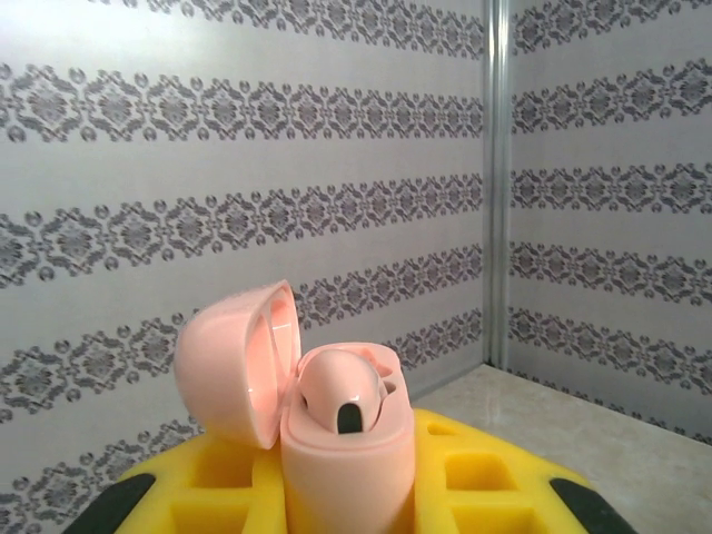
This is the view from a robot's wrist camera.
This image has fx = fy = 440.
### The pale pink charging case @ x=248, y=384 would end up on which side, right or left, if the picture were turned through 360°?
left

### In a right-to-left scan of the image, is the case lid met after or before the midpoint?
after

